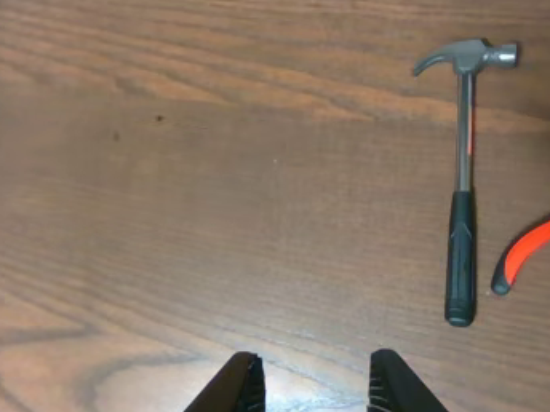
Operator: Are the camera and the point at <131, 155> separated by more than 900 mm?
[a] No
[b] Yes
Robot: a
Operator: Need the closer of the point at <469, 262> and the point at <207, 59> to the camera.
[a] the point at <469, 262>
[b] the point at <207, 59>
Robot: a
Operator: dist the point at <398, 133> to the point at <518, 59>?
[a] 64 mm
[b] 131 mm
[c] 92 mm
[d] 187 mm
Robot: c
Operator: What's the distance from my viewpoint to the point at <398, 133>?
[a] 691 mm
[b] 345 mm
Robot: b
